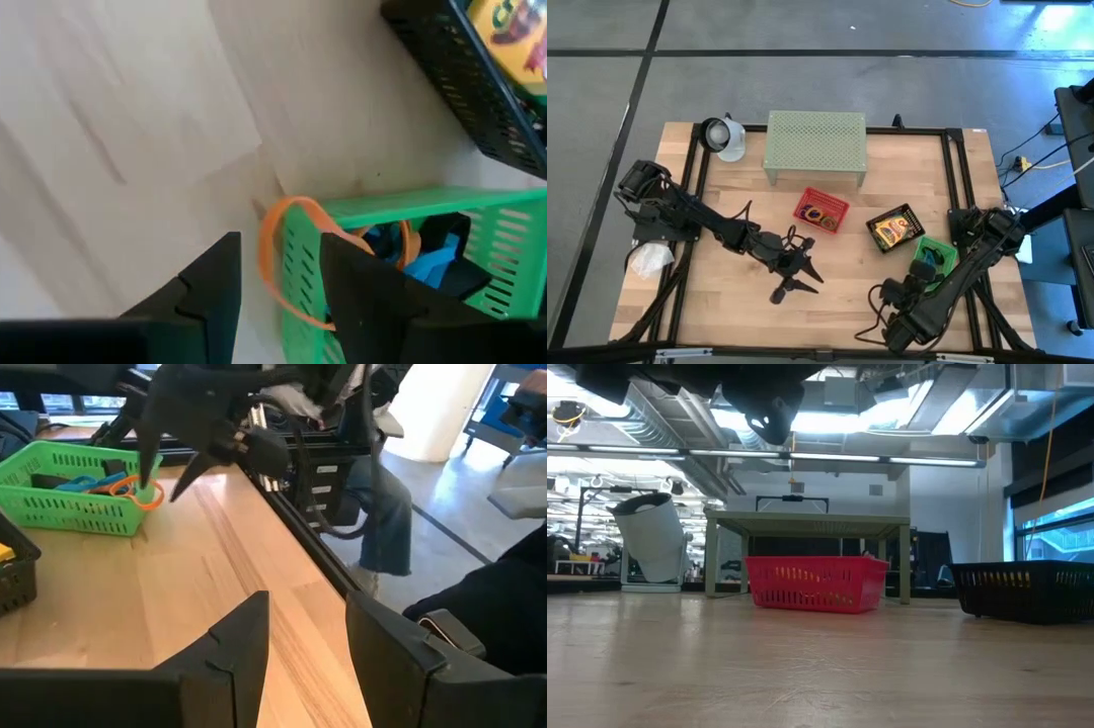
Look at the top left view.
How far away from the viewer does the green basket at pixel [509, 228] sit?
Answer: 20.2 cm
Work out how far left or right the green basket at pixel [509, 228] is from the claw.
Answer: 14.1 cm right
